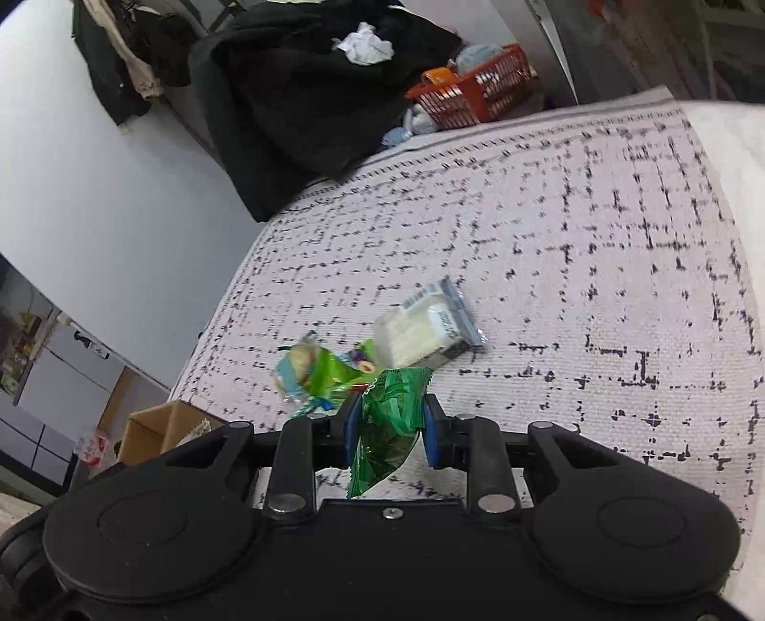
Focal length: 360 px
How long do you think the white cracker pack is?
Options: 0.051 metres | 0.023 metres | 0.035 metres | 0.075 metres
0.075 metres
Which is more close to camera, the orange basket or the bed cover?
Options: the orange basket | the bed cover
the bed cover
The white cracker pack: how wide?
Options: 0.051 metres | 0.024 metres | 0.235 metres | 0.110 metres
0.051 metres
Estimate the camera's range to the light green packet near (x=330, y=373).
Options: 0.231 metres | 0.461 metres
0.231 metres
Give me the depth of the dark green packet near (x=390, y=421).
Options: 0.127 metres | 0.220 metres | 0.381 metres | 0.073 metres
0.127 metres
